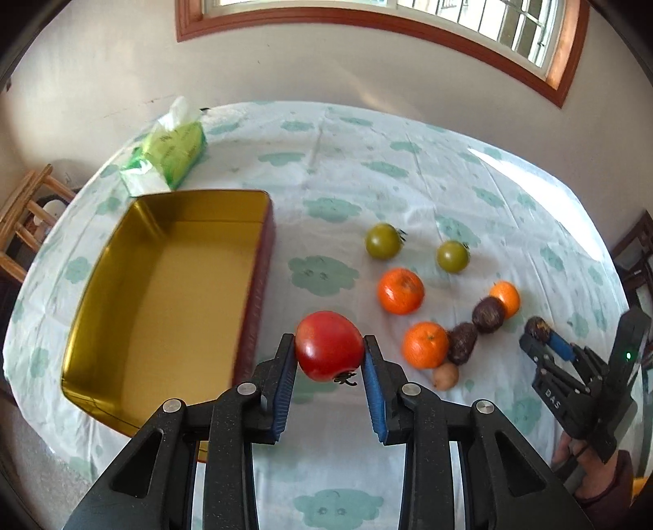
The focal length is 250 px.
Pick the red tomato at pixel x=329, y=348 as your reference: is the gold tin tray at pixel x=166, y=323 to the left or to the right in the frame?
left
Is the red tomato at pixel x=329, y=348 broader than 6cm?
no
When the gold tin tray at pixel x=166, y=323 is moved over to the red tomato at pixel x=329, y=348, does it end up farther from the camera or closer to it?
closer
